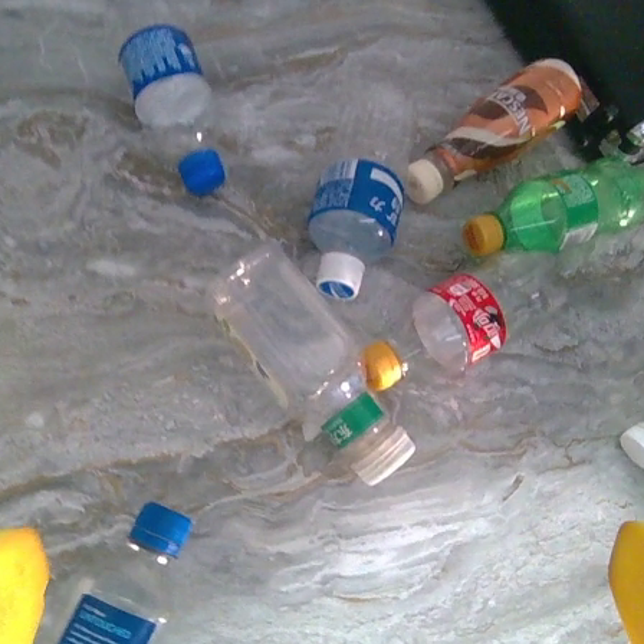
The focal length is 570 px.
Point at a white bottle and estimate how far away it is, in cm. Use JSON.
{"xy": [302, 351], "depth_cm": 34.7}
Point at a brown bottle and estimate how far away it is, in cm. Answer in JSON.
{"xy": [542, 97], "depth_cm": 44.3}
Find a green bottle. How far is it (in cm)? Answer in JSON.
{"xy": [561, 209], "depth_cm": 41.3}
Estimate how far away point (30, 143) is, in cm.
41.3
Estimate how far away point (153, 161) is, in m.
0.43
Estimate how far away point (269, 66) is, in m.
0.48
